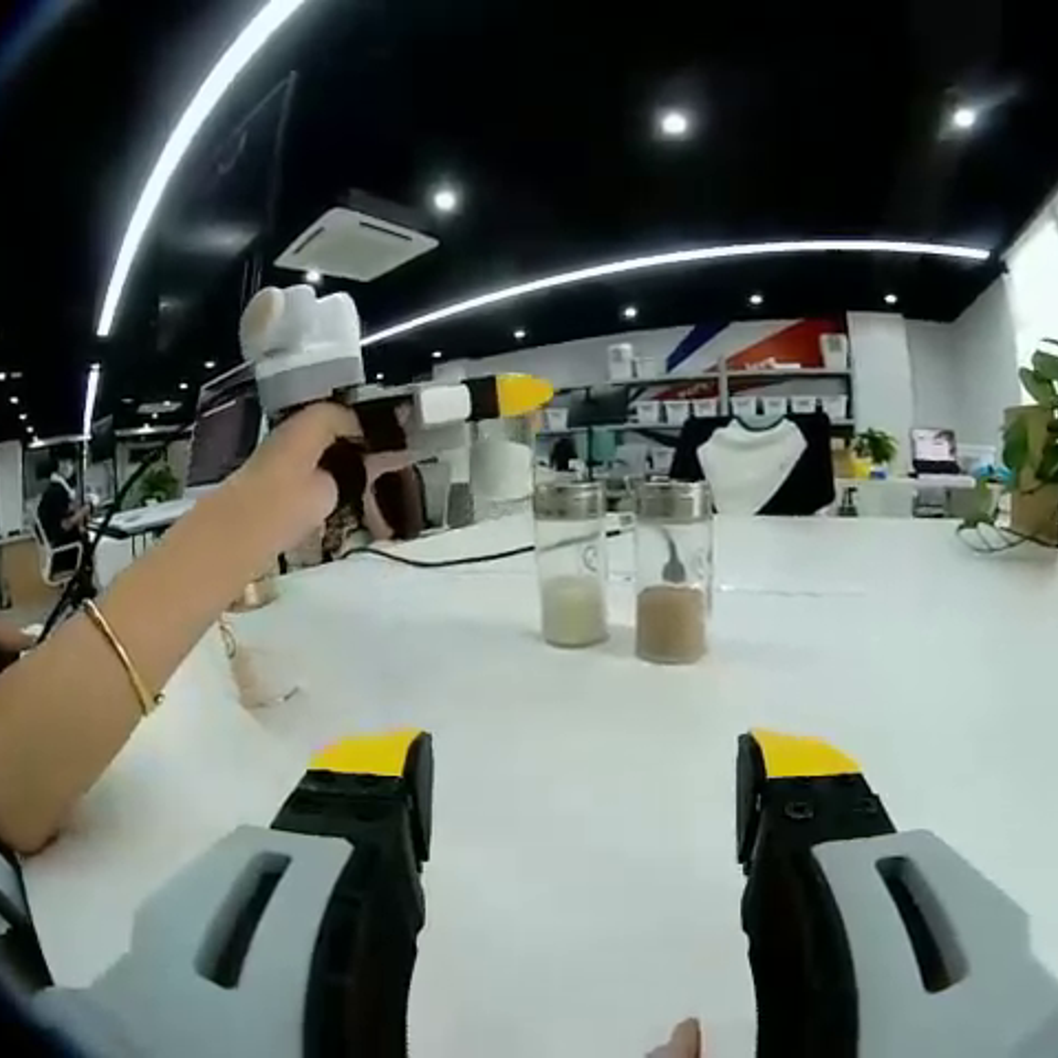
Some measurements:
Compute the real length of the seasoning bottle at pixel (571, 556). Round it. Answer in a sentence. The actual length of the seasoning bottle at pixel (571, 556) is close to 12 cm.
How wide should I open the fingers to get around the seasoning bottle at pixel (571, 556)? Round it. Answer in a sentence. The real width of the seasoning bottle at pixel (571, 556) is roughly 5 cm.
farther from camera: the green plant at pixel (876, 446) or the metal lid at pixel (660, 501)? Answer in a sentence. Comparing the metal lid at pixel (660, 501) and the green plant at pixel (876, 446), the more distant object is the green plant.
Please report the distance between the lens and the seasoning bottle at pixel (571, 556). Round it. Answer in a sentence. In camera coordinates, the seasoning bottle at pixel (571, 556) has a depth of 34 cm.
